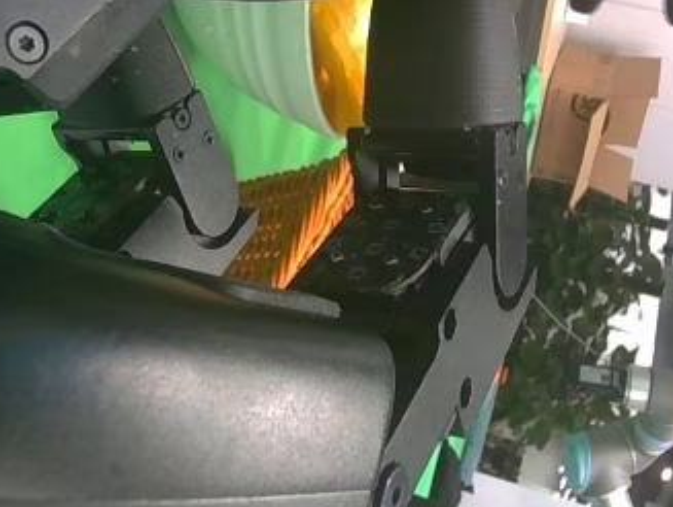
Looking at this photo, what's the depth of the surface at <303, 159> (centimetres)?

Close to 62.9 centimetres.

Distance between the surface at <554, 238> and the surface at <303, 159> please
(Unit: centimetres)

Roughly 379.6 centimetres.

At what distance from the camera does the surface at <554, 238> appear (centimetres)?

It's roughly 423.3 centimetres from the lens.

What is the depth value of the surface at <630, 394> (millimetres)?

Approximately 1257 millimetres.

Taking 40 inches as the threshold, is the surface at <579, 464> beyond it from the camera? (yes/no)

yes

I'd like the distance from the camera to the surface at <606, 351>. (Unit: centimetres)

I'd say 469.1 centimetres.

